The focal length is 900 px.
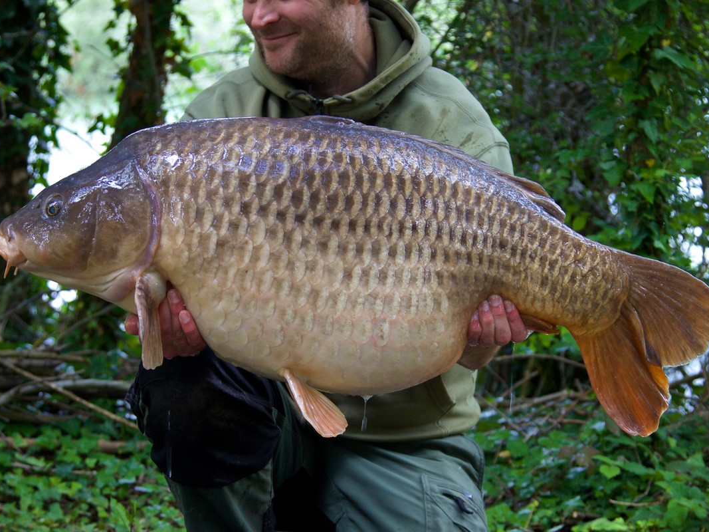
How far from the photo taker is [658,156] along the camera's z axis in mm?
2496

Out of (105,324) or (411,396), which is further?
(105,324)

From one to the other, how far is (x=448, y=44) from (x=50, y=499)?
8.33ft

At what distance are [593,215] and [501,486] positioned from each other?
1234 mm

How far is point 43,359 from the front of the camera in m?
3.00

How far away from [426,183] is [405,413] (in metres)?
0.61

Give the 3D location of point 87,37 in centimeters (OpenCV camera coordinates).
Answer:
(-238, -204, 805)

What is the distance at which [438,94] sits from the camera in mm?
1991

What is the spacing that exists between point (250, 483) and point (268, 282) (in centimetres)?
53

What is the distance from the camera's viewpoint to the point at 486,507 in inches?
99.8

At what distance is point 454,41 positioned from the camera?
3.41m

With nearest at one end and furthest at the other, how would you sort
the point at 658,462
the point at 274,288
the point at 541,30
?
the point at 274,288
the point at 658,462
the point at 541,30

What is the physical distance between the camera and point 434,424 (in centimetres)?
189

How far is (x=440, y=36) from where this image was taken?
3585mm

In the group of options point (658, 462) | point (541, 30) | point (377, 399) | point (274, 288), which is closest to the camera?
point (274, 288)

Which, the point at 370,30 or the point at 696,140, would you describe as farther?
the point at 696,140

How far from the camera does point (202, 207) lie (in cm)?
136

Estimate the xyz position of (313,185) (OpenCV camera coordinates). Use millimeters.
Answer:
(-62, -122, 1378)

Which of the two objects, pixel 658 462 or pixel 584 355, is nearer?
pixel 584 355

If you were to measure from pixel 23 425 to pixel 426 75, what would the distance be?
1713 millimetres

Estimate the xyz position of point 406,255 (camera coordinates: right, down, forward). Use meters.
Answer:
(0.08, -0.02, 1.41)

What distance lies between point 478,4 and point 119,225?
2.44m

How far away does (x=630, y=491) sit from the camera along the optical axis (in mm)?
2328
